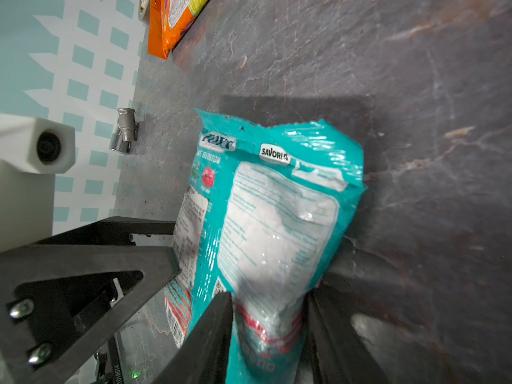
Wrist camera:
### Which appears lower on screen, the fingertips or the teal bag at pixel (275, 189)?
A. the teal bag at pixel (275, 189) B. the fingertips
B. the fingertips

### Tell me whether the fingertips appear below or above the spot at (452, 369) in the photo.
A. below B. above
B. above

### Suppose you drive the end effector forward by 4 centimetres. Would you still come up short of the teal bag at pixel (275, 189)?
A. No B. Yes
A. No

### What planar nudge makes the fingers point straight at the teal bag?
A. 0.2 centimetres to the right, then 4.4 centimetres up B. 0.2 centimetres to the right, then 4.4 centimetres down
A. 0.2 centimetres to the right, then 4.4 centimetres up

